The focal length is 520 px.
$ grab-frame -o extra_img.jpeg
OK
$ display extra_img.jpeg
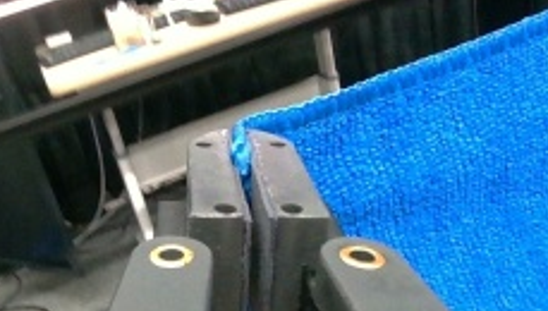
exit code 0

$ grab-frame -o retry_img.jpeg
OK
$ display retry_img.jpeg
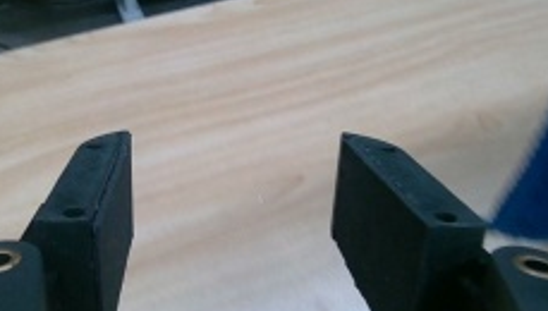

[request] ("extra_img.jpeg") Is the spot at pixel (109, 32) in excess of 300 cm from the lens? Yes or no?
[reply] No.
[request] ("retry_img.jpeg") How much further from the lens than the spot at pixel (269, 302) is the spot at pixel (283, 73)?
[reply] Around 11 cm.
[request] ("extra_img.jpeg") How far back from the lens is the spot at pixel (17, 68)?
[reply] Around 165 cm.
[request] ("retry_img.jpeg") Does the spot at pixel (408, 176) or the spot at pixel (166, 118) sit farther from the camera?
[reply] The spot at pixel (166, 118).
